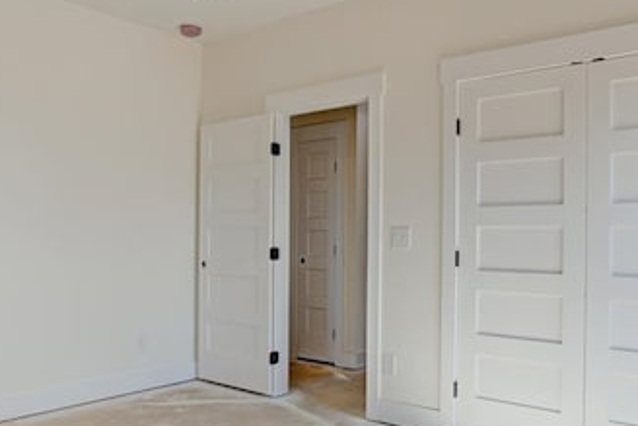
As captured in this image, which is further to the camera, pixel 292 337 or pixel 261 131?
pixel 292 337

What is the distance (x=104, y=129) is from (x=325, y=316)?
2570 mm

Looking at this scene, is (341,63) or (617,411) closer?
(617,411)

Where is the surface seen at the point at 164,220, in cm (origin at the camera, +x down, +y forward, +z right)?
(7, 480, -122)

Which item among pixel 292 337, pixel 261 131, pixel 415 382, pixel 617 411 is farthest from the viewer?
pixel 292 337

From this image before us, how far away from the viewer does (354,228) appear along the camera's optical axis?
5.47 metres

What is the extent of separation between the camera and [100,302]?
4.37 metres

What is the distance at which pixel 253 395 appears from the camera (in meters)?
4.40

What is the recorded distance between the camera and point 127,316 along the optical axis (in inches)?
178

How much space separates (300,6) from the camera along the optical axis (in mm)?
4218

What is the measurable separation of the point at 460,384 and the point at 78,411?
2.50 m

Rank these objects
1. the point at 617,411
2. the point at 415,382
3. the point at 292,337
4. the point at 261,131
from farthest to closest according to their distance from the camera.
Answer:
the point at 292,337 → the point at 261,131 → the point at 415,382 → the point at 617,411

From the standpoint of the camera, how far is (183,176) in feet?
16.2

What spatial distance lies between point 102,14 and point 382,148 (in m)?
2.27

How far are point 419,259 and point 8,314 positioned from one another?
8.63 feet

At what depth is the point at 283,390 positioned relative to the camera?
4.44m

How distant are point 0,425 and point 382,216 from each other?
269 cm

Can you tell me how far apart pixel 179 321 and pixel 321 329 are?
1431mm

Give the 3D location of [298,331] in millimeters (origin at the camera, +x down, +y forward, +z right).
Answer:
(1160, 5882, -197)

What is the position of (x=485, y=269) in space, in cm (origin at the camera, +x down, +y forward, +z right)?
(32, 340, 94)

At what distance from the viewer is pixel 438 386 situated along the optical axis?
3552 mm

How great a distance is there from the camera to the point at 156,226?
15.6 feet

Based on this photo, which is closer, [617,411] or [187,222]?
[617,411]
